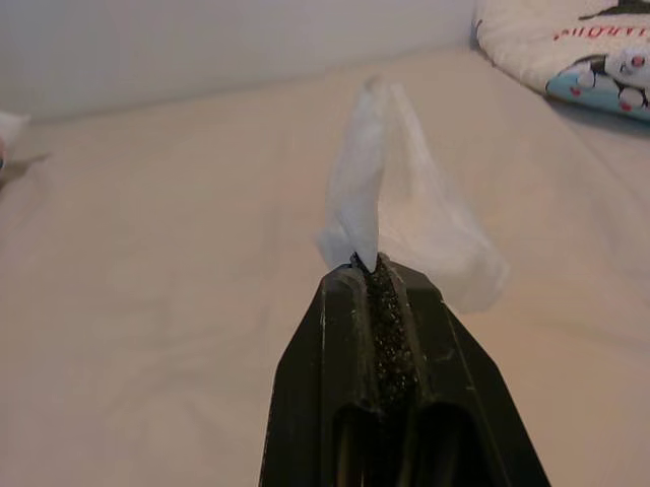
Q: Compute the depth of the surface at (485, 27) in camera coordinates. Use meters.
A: Around 0.752 m
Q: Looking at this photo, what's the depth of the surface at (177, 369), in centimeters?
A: Around 29.7 cm
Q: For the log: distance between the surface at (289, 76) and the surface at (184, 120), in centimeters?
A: Around 23.6 cm
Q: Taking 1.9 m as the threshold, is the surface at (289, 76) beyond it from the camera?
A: No
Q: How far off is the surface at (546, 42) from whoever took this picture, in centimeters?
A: Around 61.4 cm
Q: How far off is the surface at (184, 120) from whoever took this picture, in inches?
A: Around 29.3 in
